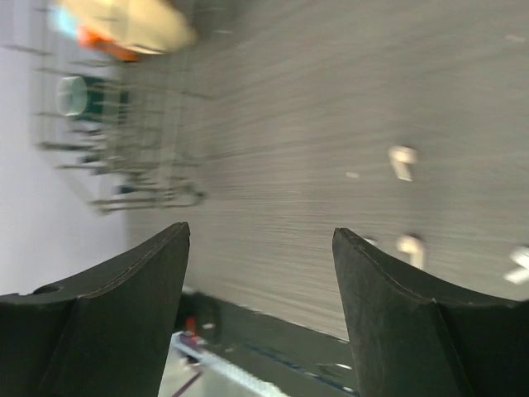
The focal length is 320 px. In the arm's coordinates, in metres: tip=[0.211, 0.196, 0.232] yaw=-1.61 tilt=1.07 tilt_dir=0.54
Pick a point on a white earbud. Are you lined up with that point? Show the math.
White earbud: pixel (408, 244)
Going straight down, the gripper lands at: (425, 209)
Offset right in the picture ≈ -0.013 m
Offset up in the picture ≈ -0.034 m
Picture right, in the arm's axes = (cos(yaw), sin(yaw)) = (cos(-1.61), sin(-1.61)) = (-0.039, -0.999)
Picture up, in the arm's axes = (-sin(yaw), cos(yaw)) = (0.999, -0.039)
Move = offset right × picture right + offset up × picture up = -0.013 × (-0.039, -0.999) + (-0.034) × (0.999, -0.039) = (-0.033, 0.014) m
New position = tip + move = (0.211, 0.196) + (-0.033, 0.014) = (0.178, 0.210) m
Distance to move = √((-0.033)² + 0.014²) = 0.036 m
Lined up (within 0.02 m)? 0.036 ≥ 0.02, so no
